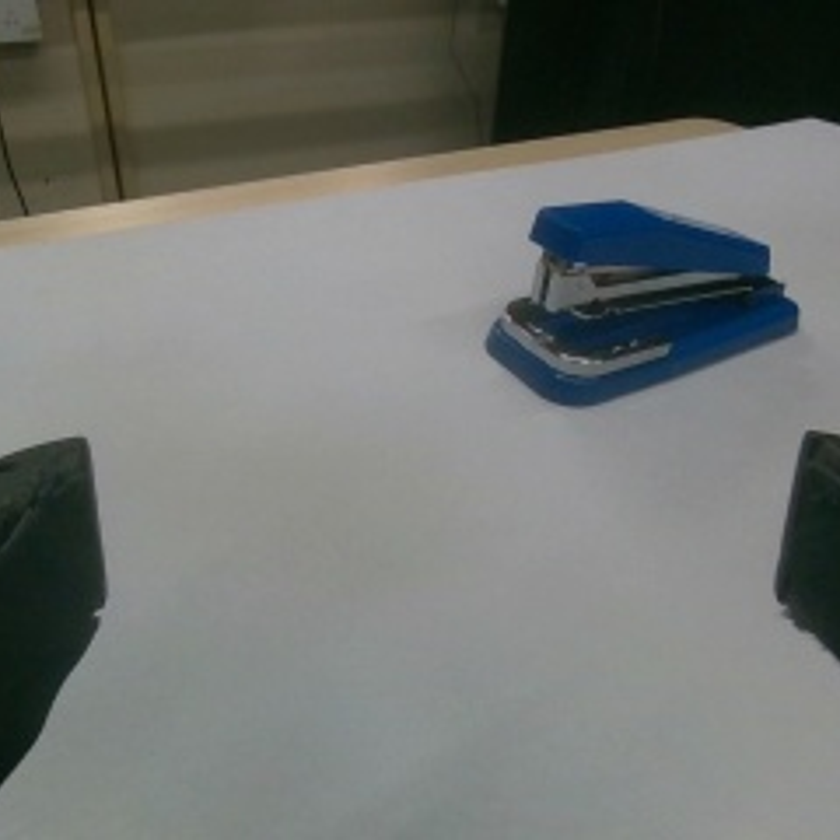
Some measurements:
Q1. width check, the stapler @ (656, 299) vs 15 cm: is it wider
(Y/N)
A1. N

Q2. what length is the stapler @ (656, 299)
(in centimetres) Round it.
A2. Roughly 12 cm.

